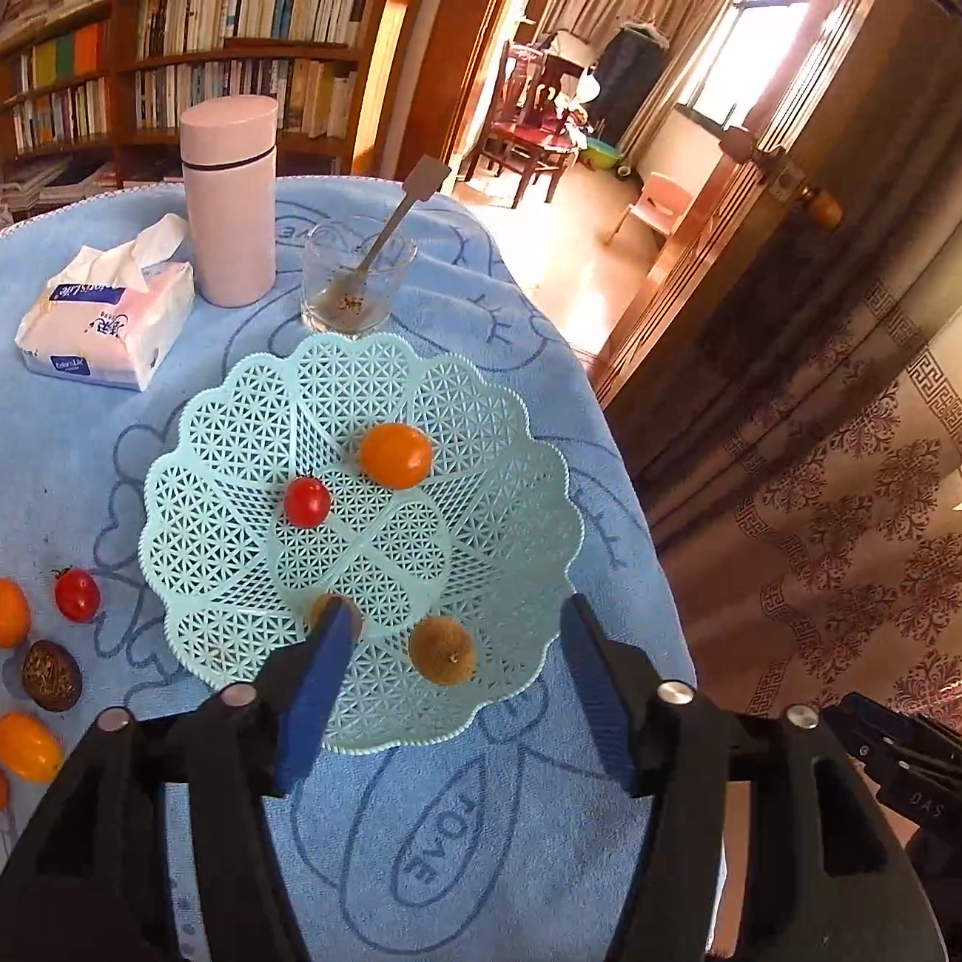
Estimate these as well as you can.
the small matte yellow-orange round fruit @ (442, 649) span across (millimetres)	29
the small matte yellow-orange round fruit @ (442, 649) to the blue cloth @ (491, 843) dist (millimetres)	122
